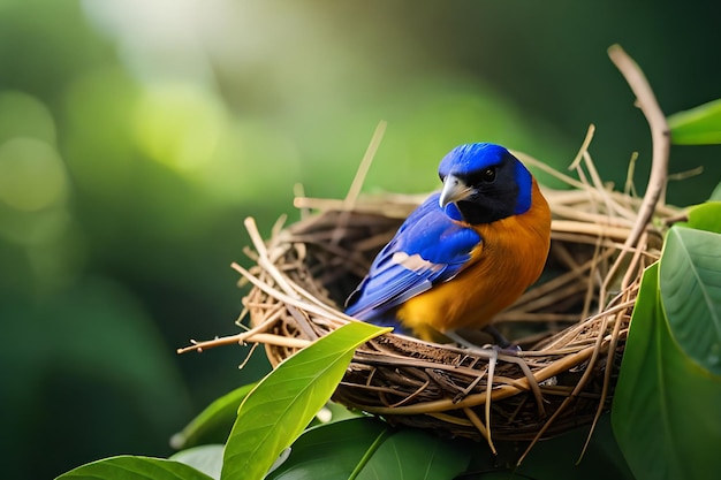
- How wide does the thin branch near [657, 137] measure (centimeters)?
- 0.5cm
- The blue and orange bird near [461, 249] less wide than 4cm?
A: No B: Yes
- A
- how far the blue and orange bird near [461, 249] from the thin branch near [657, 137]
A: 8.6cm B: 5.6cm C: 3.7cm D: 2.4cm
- A
